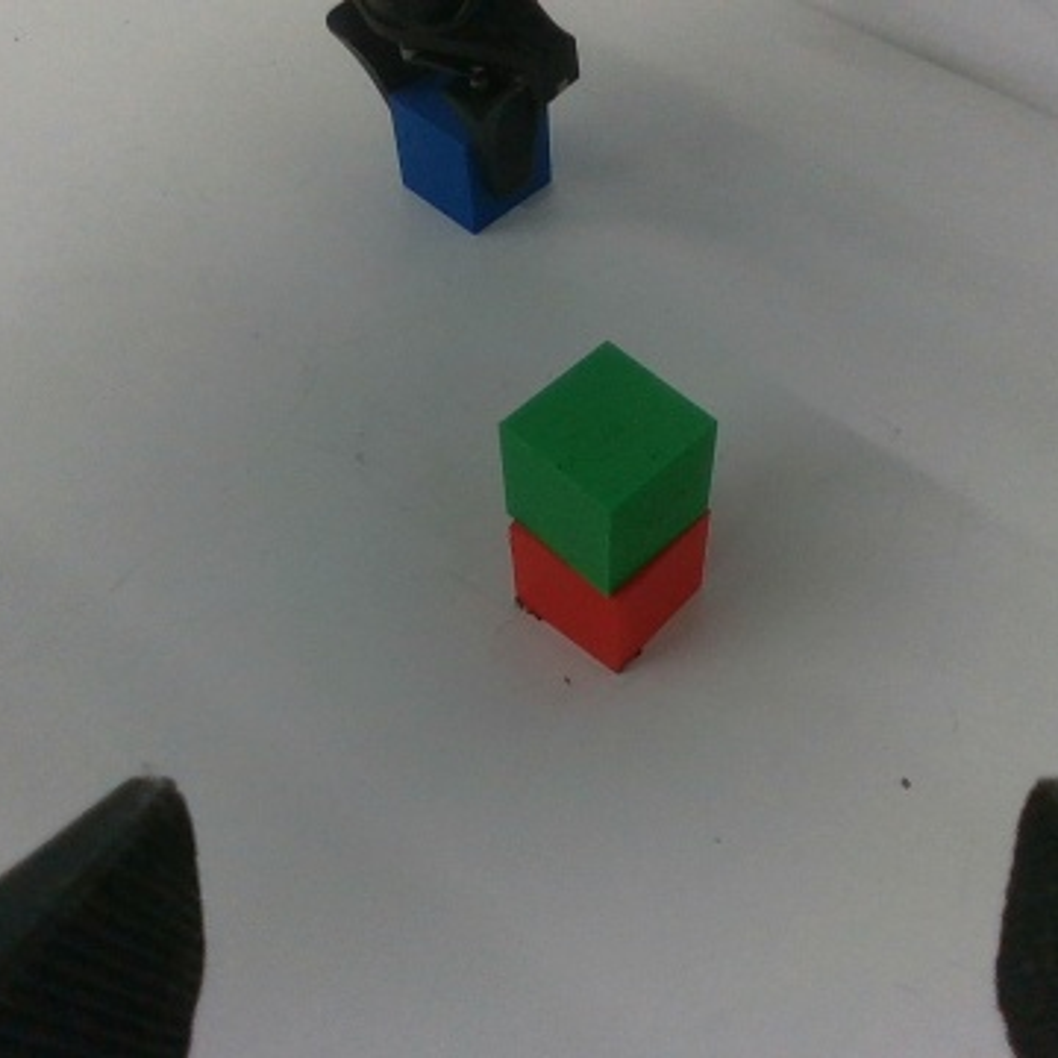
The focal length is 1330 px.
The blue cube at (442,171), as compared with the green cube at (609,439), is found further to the left in the image.
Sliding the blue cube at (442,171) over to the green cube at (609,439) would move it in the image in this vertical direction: down.
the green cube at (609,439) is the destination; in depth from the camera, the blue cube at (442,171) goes closer
